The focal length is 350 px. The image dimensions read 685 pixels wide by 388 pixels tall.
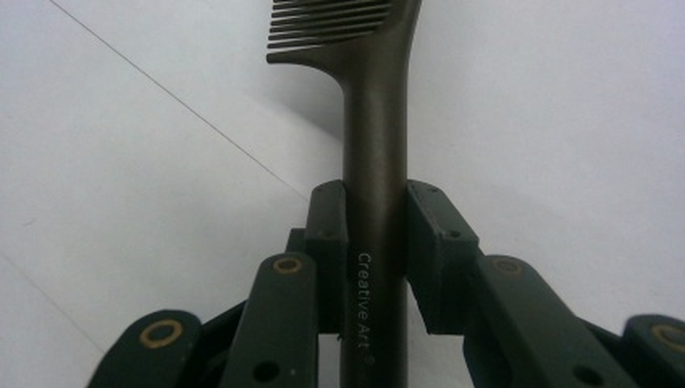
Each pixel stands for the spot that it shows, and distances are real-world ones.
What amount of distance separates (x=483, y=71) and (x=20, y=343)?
0.210m

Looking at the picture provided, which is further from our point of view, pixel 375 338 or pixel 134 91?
pixel 134 91

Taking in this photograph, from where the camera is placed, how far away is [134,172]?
143 millimetres

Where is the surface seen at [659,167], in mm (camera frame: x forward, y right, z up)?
(130, 118, 10)

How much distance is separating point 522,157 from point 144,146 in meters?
0.151

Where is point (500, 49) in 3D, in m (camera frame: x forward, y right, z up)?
(0.141, 0.064, 0.058)

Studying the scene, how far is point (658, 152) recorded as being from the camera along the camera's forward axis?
130 mm

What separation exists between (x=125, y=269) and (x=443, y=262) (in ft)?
0.410

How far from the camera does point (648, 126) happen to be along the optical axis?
0.132m

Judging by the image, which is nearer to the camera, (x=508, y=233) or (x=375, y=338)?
(x=375, y=338)

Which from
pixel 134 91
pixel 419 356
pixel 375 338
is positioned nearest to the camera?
pixel 375 338

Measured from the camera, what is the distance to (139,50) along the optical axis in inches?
5.97

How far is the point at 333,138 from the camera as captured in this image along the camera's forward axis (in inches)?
5.49

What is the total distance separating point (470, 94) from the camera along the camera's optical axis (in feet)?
0.455

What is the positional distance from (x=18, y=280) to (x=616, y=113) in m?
0.243

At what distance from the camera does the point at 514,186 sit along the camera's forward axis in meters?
0.132

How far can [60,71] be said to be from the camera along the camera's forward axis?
153mm

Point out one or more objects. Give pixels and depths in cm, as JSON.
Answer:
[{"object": "comb handle", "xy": [374, 152], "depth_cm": 8.9}]
